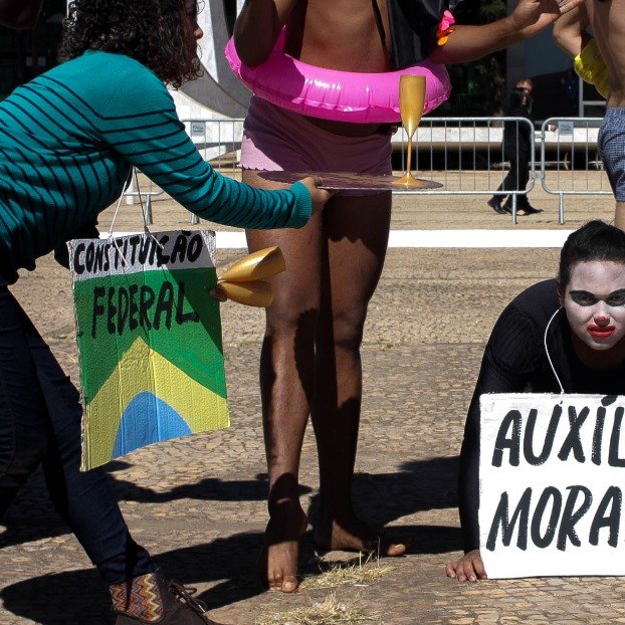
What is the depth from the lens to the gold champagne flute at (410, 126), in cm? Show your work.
Edge pixels: (413, 74), (408, 187)
Real size parallel to the image plane ≈ 27.4 cm
Size in the image = √((413 - 408)² + (187 - 74)²) = 113 px
Focal length ≈ 1440 px
Depth = focal length · real size / size in the image = 1440 · 27.4 / 113 = 349.2 cm
